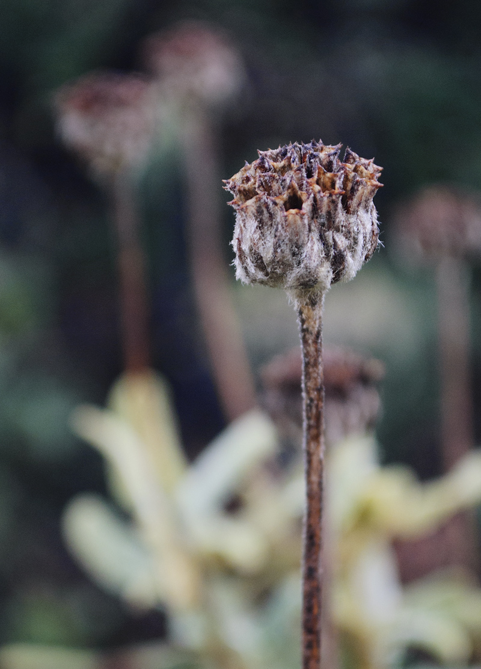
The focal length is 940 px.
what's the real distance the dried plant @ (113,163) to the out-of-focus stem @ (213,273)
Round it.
6 cm
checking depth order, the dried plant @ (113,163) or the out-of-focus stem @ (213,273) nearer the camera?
the dried plant
